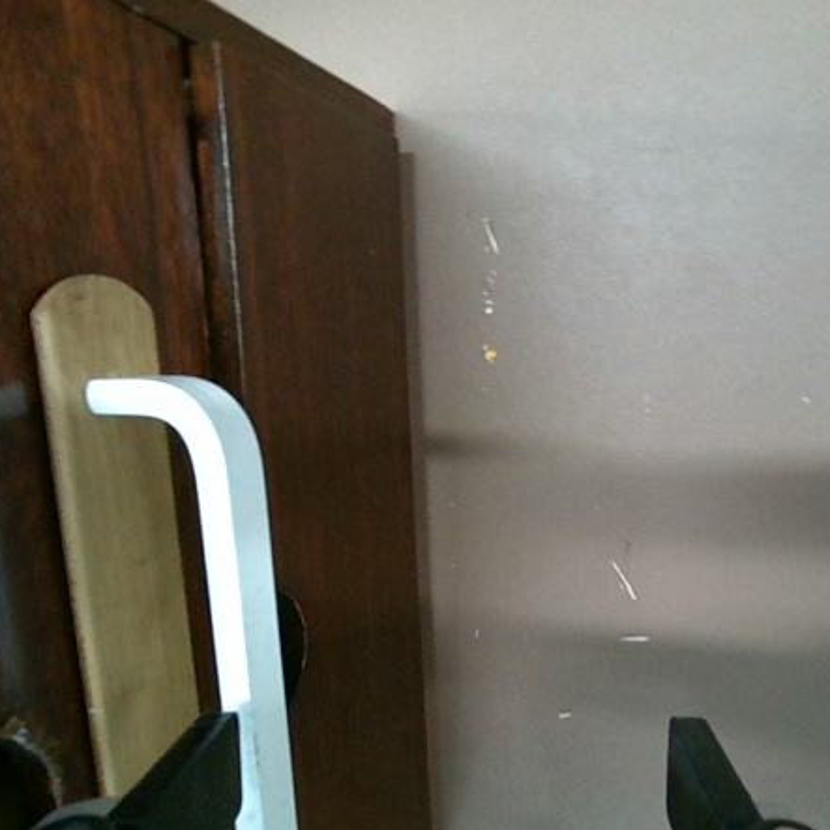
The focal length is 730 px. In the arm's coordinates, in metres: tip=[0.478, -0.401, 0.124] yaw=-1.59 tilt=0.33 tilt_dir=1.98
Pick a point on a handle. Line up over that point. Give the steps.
Handle: pixel (248, 600)
Spot straight below the gripper: (576, 543)
Error right in the picture ~ -0.037 m
Error up in the picture ~ 0.036 m, after correcting for the viewing angle (in raw pixels, the point is below the landing spot)
Picture right, in the arm's axes = (cos(yaw), sin(yaw)) = (cos(-1.59), sin(-1.59)) = (-0.019, -1.000)
Picture up, in the arm's axes = (-sin(yaw), cos(yaw)) = (1.000, -0.019)
Move = error right * picture right + error up * picture up = -0.037 * (-0.019, -1.000) + 0.036 * (1.000, -0.019) = (0.037, 0.036) m
Goal = tip + move = (0.478, -0.401) + (0.037, 0.036) = (0.515, -0.365) m
Distance to move = sqrt(0.037**2 + 0.036**2) = 0.052 m
Lined up to begin with (within 0.02 m)? 0.052 >= 0.02, so no
